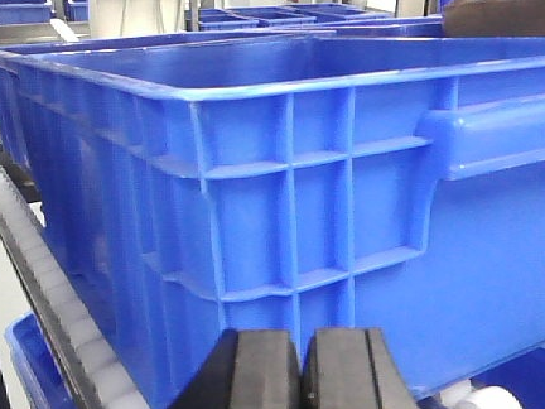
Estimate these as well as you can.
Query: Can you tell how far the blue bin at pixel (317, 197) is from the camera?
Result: Around 9.5 inches.
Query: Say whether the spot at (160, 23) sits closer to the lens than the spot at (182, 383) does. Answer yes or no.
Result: no
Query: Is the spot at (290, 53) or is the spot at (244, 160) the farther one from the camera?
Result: The spot at (290, 53), it's more distant.
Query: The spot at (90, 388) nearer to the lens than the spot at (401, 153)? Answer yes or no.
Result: no
